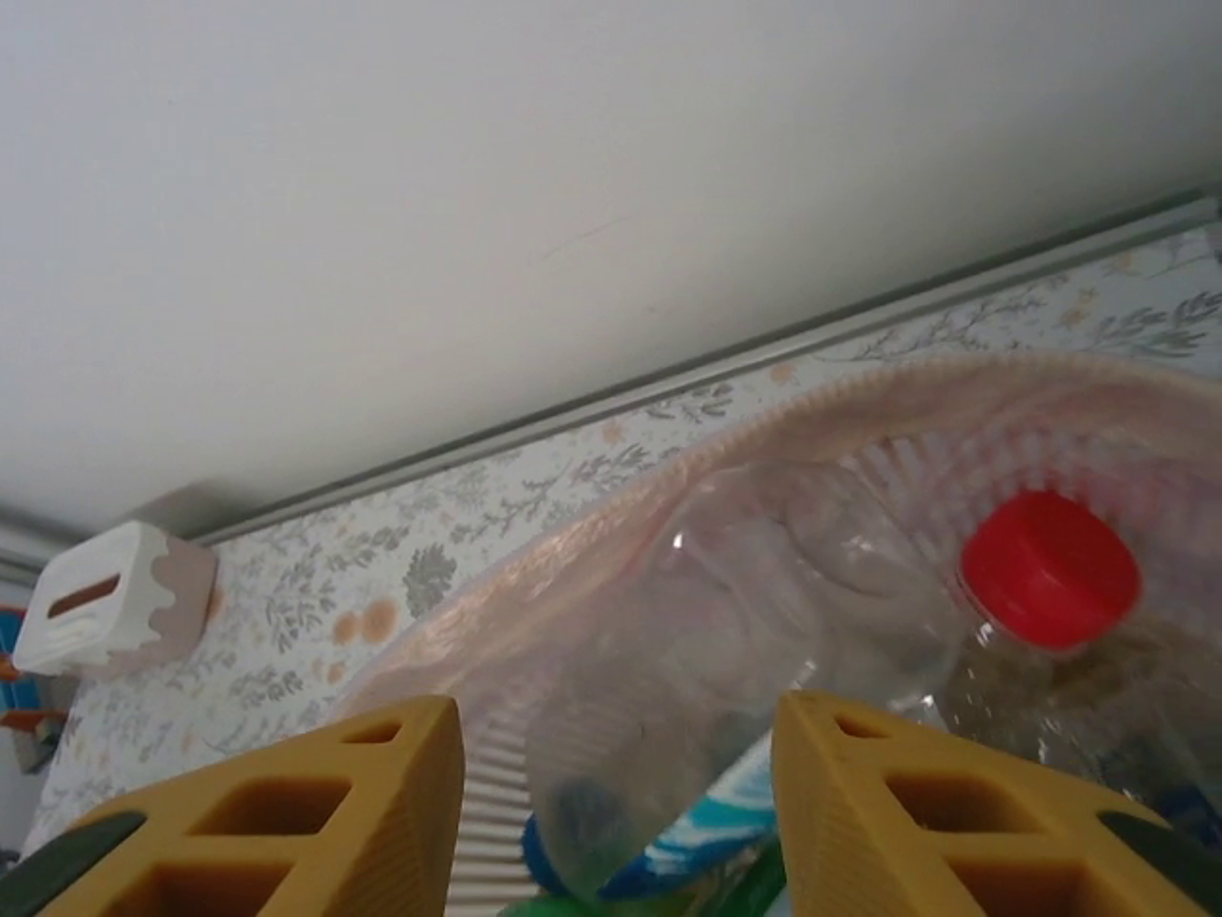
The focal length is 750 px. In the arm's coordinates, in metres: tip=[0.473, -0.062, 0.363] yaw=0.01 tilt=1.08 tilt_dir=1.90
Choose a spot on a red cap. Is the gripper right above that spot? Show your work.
Red cap: at (1051, 572)
Spot straight below the gripper: (992, 854)
Offset right in the image ≈ 0.053 m
Offset up in the image ≈ 0.037 m
Image right, in the arm's axes = (cos(yaw), sin(yaw)) = (cos(0.01), sin(0.01)) = (1.000, 0.010)
Image up, in the arm's axes = (-sin(yaw), cos(yaw)) = (-0.010, 1.000)
Move = offset right × image right + offset up × image up = 0.053 × (1.000, 0.010) + 0.037 × (-0.010, 1.000) = (0.053, 0.038) m
Goal = tip + move = (0.473, -0.062) + (0.053, 0.038) = (0.526, -0.024) m
Distance to move = √(0.053² + 0.038²) = 0.065 m
Lined up (within 0.02 m)? 0.065 ≥ 0.02, so no
